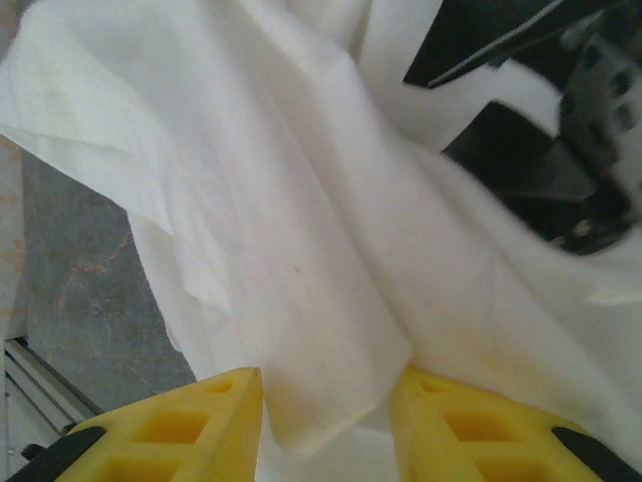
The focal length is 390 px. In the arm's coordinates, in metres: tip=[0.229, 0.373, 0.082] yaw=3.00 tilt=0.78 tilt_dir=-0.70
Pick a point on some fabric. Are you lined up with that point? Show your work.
Fabric: pixel (317, 250)
Going straight down, the gripper lands at: (326, 385)
Gap right in the image ~ 0.004 m
Gap up in the image ~ 0.033 m
Image right, in the arm's axes = (cos(yaw), sin(yaw)) = (cos(3.00), sin(3.00)) = (-0.990, 0.141)
Image up, in the arm's axes = (-sin(yaw), cos(yaw)) = (-0.141, -0.990)
Move = gap right * image right + gap up * image up = 0.004 * (-0.990, 0.141) + 0.033 * (-0.141, -0.990) = (-0.009, -0.032) m
Target = tip + move = (0.229, 0.373) + (-0.009, -0.032) = (0.220, 0.341) m
Length of the move = sqrt((-0.009)**2 + (-0.032)**2) = 0.033 m
Lined up (within 0.02 m)? 0.033 >= 0.02, so no
